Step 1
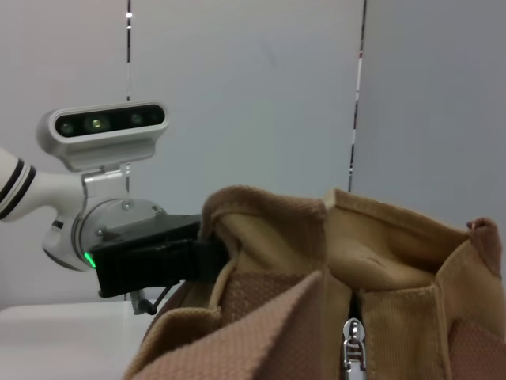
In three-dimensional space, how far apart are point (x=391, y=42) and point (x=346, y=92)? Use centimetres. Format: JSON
{"value_cm": 11.6}
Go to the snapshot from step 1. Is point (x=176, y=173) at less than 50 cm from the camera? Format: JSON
{"value": false}
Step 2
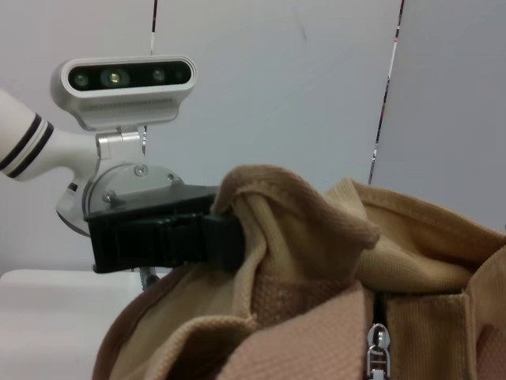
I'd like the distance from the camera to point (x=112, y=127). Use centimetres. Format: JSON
{"value_cm": 33.0}
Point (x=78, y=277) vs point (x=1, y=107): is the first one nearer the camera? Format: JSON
{"value": false}
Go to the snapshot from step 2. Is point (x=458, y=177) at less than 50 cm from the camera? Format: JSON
{"value": false}
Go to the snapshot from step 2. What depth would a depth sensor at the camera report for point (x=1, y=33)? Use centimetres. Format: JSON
{"value_cm": 69.0}
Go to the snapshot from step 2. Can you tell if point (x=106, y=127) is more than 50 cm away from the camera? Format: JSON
{"value": false}
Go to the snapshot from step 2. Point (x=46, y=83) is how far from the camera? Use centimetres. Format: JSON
{"value_cm": 71.7}
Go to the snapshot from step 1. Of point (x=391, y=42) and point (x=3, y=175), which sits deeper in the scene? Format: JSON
{"value": "point (x=391, y=42)"}
